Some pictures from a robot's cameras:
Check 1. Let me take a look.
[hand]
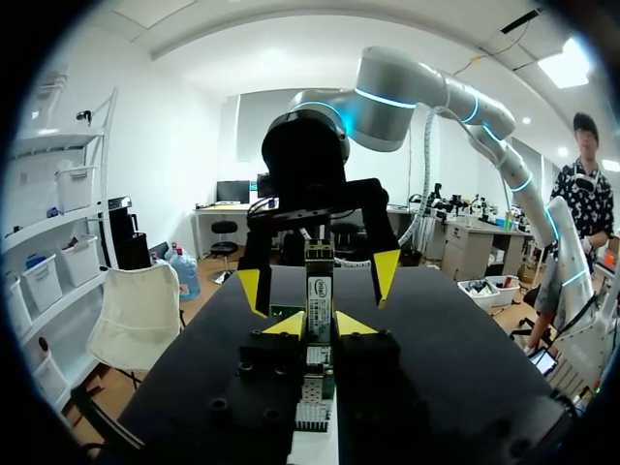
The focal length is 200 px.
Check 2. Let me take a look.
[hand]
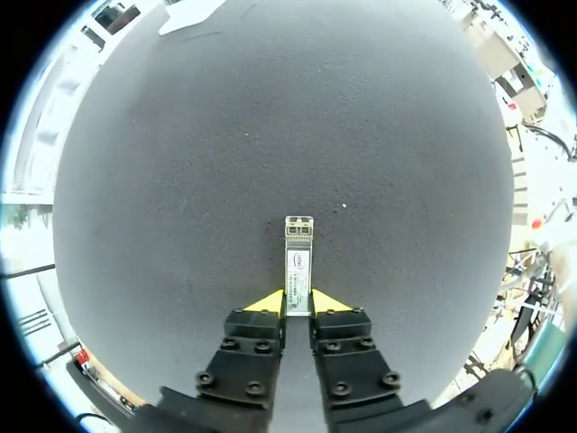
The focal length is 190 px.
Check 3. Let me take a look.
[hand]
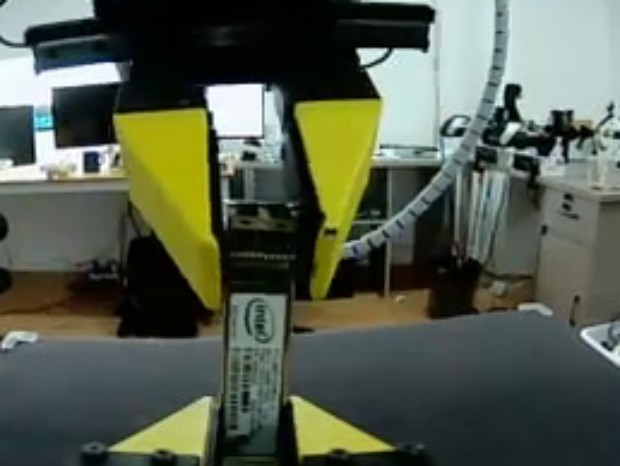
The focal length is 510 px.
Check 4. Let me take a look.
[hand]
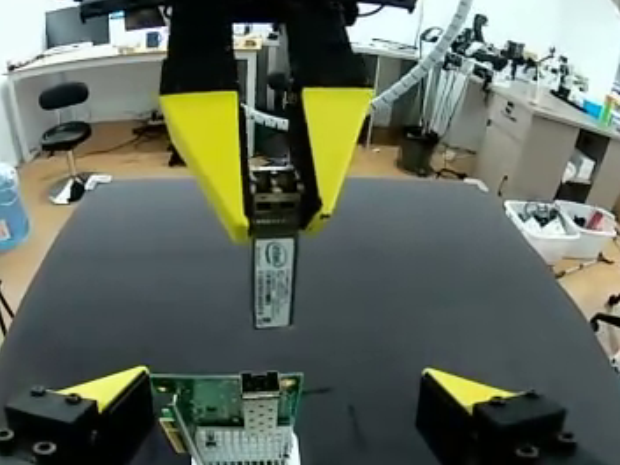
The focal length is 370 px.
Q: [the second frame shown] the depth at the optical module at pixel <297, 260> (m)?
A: 0.10
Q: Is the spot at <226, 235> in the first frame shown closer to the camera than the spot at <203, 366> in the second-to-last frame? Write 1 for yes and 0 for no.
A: 0
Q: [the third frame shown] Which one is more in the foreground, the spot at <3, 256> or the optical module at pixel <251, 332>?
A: optical module at pixel <251, 332>
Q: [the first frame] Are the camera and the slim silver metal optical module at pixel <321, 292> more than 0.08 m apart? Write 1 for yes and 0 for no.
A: 1
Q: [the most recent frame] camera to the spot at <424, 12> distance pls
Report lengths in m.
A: 2.44
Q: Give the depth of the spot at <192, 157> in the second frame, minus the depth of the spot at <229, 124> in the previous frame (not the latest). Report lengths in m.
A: -2.58
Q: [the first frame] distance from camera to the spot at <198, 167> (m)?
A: 2.40
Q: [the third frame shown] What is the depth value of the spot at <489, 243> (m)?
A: 2.41
